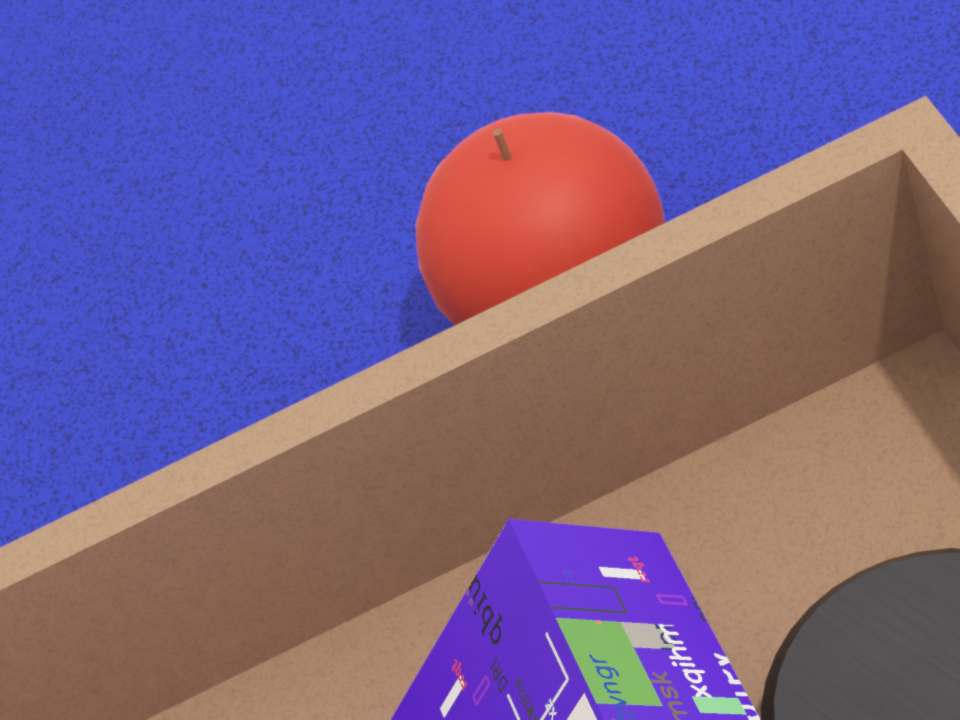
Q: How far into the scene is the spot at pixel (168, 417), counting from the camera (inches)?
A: 26.9
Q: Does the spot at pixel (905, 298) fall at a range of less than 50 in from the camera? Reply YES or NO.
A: YES
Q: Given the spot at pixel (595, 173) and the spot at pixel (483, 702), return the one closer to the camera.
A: spot at pixel (483, 702)
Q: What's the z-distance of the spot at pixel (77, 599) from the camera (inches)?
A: 22.3
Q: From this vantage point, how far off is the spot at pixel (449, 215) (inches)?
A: 24.1
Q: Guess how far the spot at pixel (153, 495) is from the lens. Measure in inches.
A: 22.0
